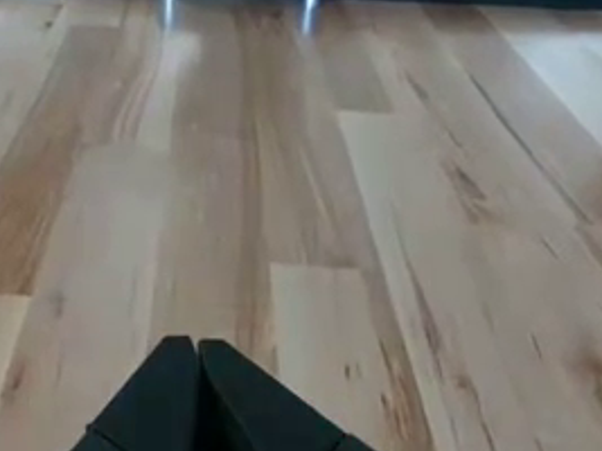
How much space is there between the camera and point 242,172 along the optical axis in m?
0.34

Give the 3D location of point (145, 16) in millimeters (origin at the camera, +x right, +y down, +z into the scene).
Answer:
(-107, -143, 495)

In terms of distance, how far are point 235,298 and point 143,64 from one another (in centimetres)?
21.6

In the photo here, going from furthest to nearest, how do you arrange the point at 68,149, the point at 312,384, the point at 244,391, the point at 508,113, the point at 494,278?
1. the point at 508,113
2. the point at 68,149
3. the point at 494,278
4. the point at 312,384
5. the point at 244,391

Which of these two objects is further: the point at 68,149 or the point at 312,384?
the point at 68,149

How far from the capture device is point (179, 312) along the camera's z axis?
25.1 cm

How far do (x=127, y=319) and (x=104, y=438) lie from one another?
0.587 feet

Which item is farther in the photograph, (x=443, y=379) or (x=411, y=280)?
(x=411, y=280)

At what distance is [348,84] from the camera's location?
438mm

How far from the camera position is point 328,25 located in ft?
1.70

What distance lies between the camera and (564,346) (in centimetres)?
27.0

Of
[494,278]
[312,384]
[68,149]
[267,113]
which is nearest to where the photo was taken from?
[312,384]

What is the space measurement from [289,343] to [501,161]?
177 millimetres

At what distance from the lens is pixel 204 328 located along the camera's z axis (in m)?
0.25

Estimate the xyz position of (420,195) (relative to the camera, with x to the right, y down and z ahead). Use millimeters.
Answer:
(50, -13, 340)

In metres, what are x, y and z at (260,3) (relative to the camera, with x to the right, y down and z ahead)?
(-0.032, -0.163, 0.548)

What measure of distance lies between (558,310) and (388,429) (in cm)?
9.4

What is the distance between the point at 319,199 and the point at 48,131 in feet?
0.44

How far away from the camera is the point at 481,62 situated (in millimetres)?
486

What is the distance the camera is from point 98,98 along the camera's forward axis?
381 mm

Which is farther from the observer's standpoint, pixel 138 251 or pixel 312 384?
pixel 138 251

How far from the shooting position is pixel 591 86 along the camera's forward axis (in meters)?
0.47

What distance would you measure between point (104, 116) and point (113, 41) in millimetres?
108
